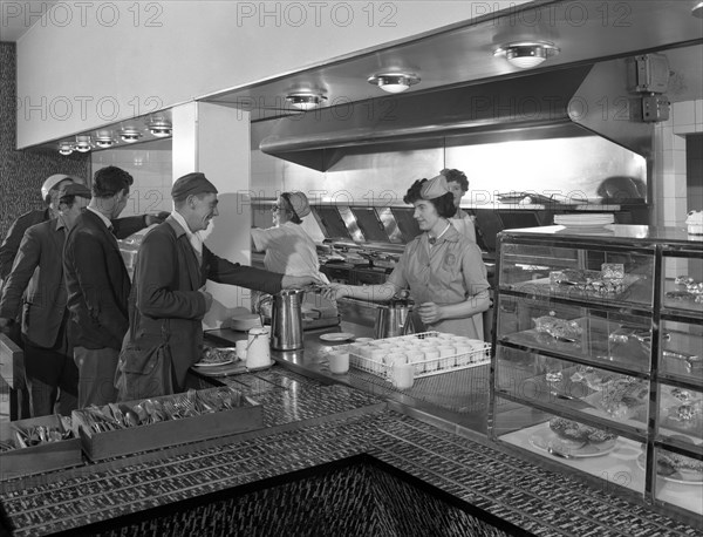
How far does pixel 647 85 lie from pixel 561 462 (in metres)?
4.07

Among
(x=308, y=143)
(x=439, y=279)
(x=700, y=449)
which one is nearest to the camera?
(x=700, y=449)

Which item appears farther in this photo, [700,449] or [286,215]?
[286,215]

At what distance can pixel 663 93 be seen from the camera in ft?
18.2

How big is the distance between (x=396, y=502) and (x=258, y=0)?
270 centimetres

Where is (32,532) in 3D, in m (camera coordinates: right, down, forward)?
(-0.77, 0.63, 1.71)

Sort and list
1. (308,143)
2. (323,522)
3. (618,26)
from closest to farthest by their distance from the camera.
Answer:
1. (323,522)
2. (618,26)
3. (308,143)

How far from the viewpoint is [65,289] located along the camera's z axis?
486 cm

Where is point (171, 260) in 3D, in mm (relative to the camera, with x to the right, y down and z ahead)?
(-841, -36, 3336)

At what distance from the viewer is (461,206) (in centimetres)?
607

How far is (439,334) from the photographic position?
3.44 m

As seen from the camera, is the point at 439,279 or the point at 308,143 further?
the point at 308,143

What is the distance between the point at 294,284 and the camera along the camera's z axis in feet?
12.7

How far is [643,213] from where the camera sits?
526 centimetres

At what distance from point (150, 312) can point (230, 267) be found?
2.81 ft

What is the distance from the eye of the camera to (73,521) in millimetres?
1774

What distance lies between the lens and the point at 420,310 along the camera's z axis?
371 centimetres

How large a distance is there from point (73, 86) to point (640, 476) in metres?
5.99

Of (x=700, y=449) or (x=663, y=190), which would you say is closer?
(x=700, y=449)

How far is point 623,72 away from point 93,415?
446 cm

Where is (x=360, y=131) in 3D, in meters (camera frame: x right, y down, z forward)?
(0.08, -1.30, 6.80)

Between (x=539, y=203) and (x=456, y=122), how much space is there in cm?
94

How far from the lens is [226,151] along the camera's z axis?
4.40 m
